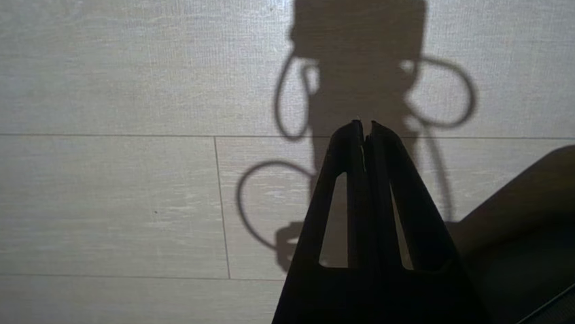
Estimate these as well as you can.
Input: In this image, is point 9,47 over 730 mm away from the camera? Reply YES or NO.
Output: NO
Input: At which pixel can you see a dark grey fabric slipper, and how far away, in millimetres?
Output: no dark grey fabric slipper in this image
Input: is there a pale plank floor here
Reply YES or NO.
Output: YES
